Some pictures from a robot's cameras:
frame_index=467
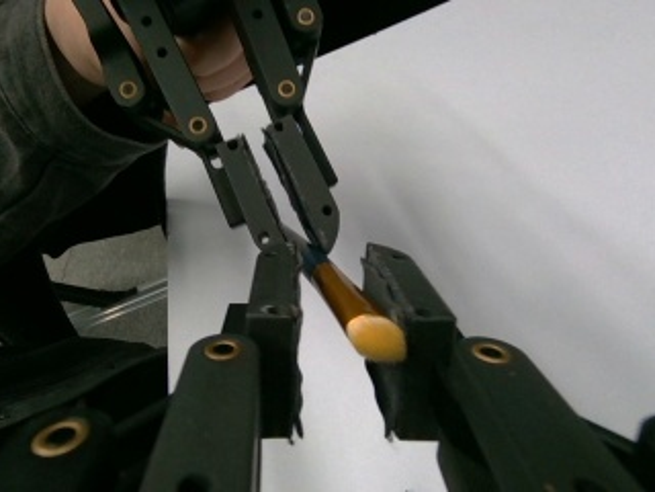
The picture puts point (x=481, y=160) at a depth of 0.299m.
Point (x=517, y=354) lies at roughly 0.073m from the camera.
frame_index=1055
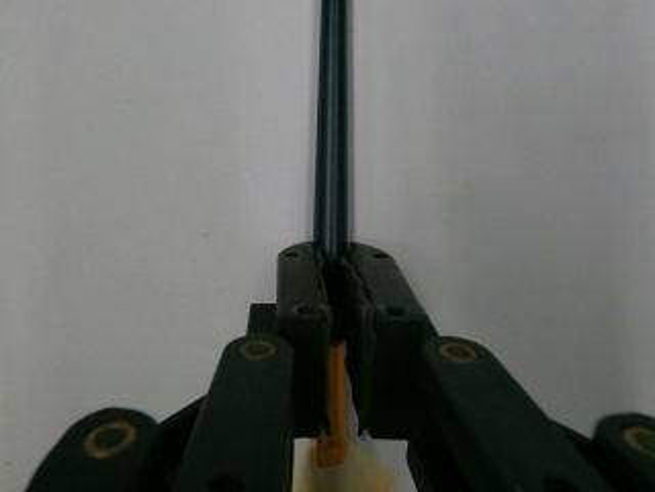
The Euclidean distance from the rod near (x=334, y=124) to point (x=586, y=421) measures 0.093m.
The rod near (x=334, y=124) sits 0.102m from the camera.
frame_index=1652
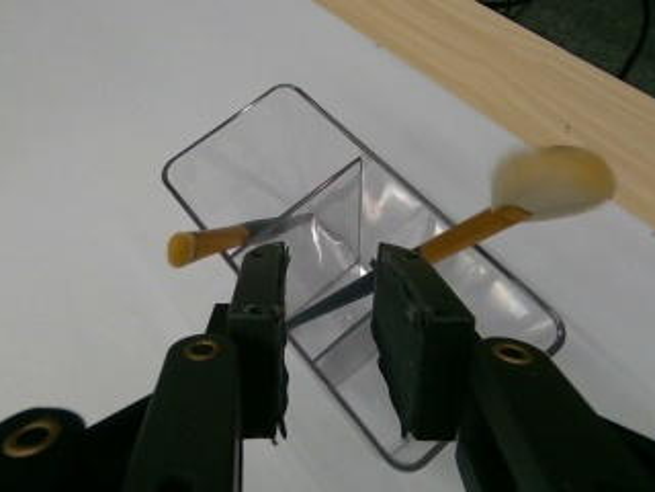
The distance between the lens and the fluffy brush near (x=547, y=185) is 0.107m.
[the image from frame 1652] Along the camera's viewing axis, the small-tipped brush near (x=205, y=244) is 0.119m out.
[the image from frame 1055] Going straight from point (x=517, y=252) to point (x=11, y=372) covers 0.131m.
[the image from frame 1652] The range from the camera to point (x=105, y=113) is 0.305m.
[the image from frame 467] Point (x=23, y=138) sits 0.244m from the camera.
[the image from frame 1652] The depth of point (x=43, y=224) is 0.270m.
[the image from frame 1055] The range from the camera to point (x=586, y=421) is 0.113m.
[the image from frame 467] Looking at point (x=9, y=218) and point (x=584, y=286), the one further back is point (x=9, y=218).
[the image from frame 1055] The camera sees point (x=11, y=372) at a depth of 0.107m.
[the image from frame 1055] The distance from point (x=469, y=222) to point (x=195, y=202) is 0.068m.
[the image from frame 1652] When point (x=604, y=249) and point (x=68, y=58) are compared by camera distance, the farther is point (x=68, y=58).
